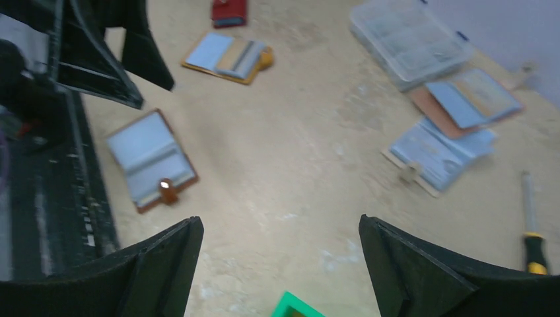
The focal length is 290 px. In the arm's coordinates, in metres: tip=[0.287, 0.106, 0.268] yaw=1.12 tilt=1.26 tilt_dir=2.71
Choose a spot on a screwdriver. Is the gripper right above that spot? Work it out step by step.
Screwdriver: pixel (535, 261)
Going straight down, the gripper lands at: (290, 290)
Error right in the image ≈ 0.300 m
Error up in the image ≈ 0.024 m
Image right, in the arm's axes = (cos(yaw), sin(yaw)) = (cos(1.12), sin(1.12)) = (0.436, 0.900)
Image up, in the arm's axes = (-sin(yaw), cos(yaw)) = (-0.900, 0.436)
Move = error right * image right + error up * image up = 0.300 * (0.436, 0.900) + 0.024 * (-0.900, 0.436) = (0.109, 0.280) m
New position = tip + move = (0.287, 0.106) + (0.109, 0.280) = (0.396, 0.386) m
Length of the move = sqrt(0.109^2 + 0.280^2) = 0.300 m
Lined up (within 0.02 m)? 0.300 >= 0.02, so no
